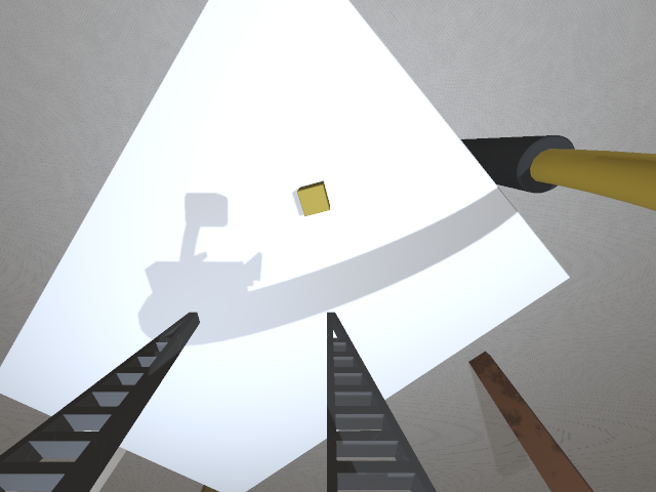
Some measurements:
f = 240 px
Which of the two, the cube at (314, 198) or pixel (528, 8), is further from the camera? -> Pixel (528, 8) is more distant.
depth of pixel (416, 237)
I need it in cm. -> Its depth is about 46.5 centimeters.
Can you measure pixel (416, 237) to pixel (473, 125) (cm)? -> Roughly 106.9 centimeters.
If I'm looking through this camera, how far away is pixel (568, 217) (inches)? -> About 53.7 inches from the camera.
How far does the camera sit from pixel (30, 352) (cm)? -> 58.4 centimeters.
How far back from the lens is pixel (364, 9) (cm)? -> Roughly 102.9 centimeters.
